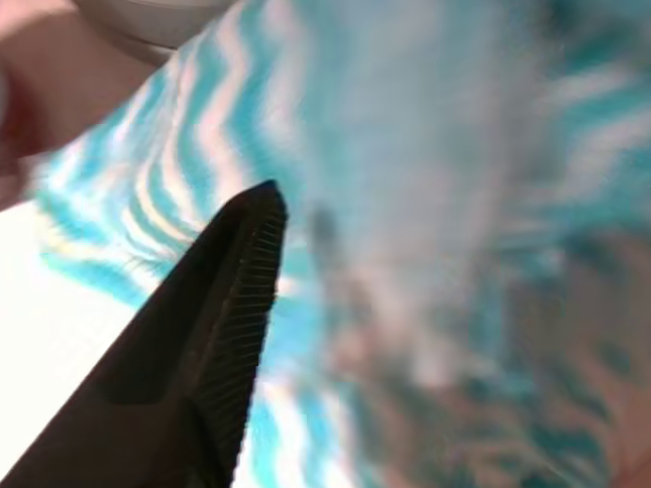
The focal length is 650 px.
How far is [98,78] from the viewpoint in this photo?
306 millimetres

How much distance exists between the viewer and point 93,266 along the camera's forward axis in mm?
282

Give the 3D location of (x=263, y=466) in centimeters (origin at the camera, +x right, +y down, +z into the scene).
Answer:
(-2.0, 7.5, 22.8)

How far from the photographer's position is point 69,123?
0.988ft

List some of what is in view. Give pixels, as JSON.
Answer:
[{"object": "striped cloth", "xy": [436, 200]}]

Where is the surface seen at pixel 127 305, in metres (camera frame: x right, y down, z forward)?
(-0.077, 0.024, 0.276)

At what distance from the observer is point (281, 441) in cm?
22.4

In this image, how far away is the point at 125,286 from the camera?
0.912 ft

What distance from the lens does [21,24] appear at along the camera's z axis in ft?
1.038

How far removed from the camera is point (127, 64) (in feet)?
1.007

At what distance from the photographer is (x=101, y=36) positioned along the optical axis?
1.017 ft
